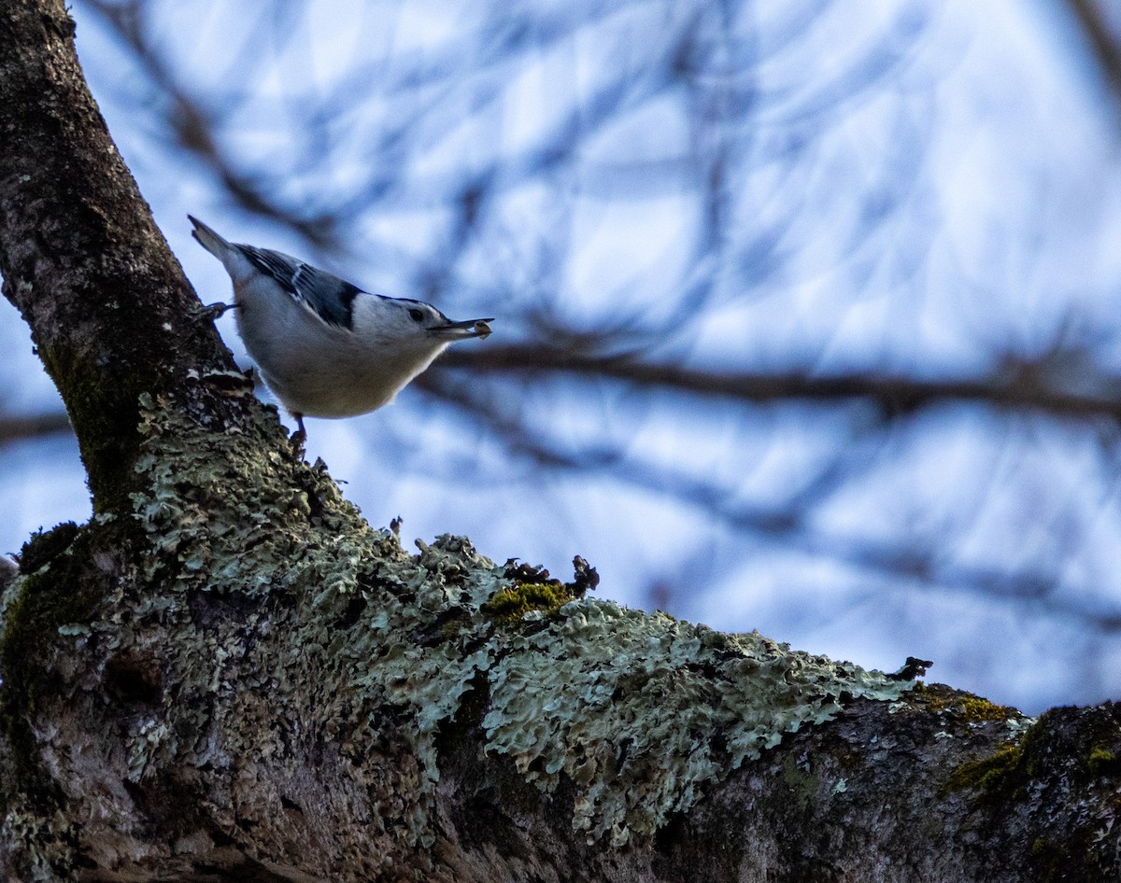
- Tell me how far into the scene the white-breasted nuthatch sits, measured from the camera. (in cm) Format: JSON
- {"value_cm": 74.0}
- Tell me how far into the scene the point at (131, 670) sits, measured from the camera. (in cm) Format: JSON
- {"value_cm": 43.7}
- Tell me how far into the scene the point at (67, 166) sits, measured from the camera. (in cm) Format: JSON
- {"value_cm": 52.7}
- Tell me how far into the scene the point at (127, 749) sits, measured from the camera. (in cm) Format: JSON
- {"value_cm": 42.8}
- Tell me how far into the scene the point at (710, 723) sits, measured from the camera. (in cm) Format: JSON
- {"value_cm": 38.5}
